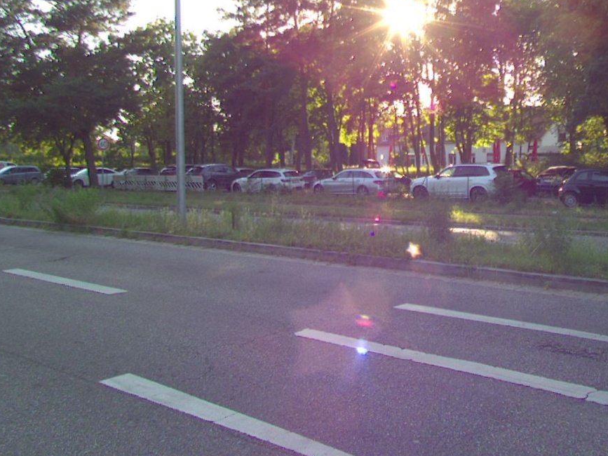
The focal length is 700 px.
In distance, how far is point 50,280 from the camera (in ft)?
30.9

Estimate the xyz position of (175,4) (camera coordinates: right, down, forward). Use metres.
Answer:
(-2.59, -4.41, 14.20)

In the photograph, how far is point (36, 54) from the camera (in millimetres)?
39753

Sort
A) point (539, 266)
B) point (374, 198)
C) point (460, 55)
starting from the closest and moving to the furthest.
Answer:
point (539, 266)
point (374, 198)
point (460, 55)

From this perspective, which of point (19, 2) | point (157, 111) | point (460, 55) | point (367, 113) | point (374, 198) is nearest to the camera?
point (374, 198)

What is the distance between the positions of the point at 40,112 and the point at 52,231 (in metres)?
22.4

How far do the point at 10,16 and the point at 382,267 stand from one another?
38118mm

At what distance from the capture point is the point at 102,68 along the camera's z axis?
40.4 metres

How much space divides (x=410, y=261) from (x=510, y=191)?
750 inches

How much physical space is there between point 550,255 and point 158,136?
6060cm

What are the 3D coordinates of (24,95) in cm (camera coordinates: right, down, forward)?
(-1683, -784, 4376)

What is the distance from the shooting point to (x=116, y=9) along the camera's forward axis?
4140 centimetres

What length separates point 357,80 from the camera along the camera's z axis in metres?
45.2

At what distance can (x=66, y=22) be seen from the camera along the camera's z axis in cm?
3911

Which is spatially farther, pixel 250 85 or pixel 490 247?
pixel 250 85

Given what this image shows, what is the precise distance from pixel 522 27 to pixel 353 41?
11.3 metres

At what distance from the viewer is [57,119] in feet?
140

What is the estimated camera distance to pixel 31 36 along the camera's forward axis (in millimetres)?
39923

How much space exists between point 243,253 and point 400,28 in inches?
1461

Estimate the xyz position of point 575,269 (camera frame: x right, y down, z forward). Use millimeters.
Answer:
(3214, 482, 8092)

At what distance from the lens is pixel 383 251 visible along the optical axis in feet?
32.7

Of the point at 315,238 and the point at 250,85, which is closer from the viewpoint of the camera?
the point at 315,238
